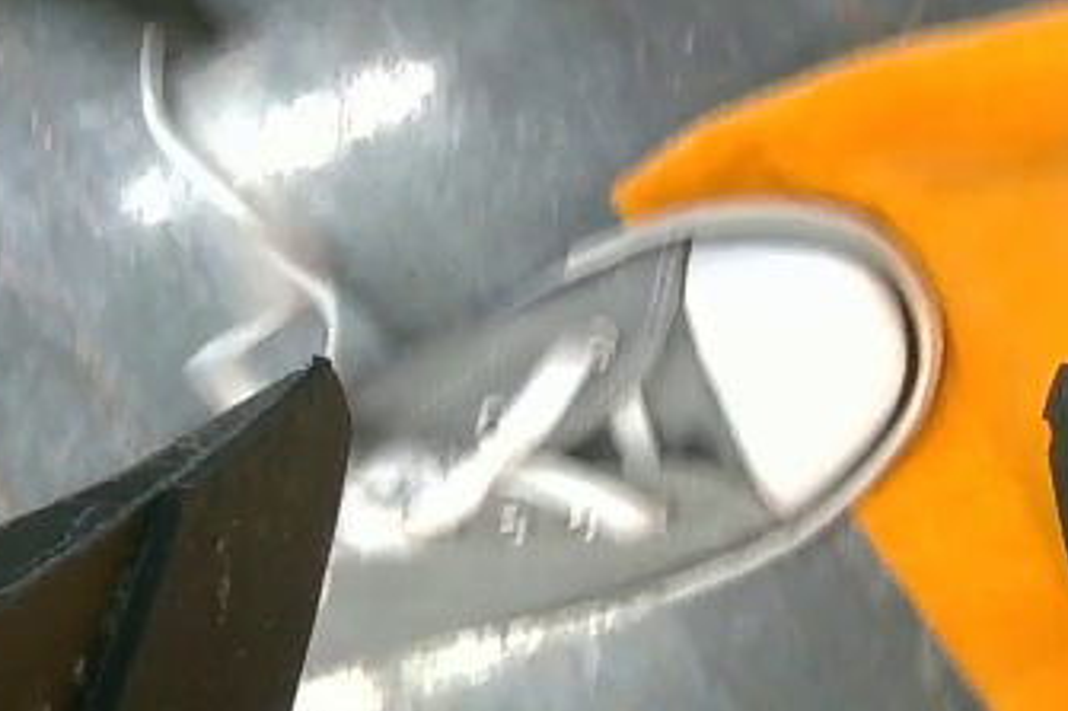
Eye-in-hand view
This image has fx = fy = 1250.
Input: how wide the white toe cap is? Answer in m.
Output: About 0.05 metres, judging by the image.
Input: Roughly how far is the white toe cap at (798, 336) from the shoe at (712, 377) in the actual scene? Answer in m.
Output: Around 0.02 metres, point to point.
